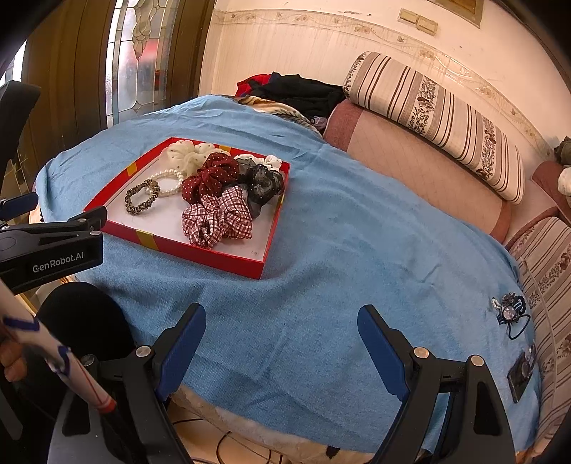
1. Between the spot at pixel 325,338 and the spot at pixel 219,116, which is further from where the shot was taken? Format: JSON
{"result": "spot at pixel 219,116"}
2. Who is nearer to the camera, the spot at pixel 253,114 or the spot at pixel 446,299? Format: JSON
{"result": "spot at pixel 446,299"}
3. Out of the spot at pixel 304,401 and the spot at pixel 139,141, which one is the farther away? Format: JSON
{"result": "spot at pixel 139,141"}
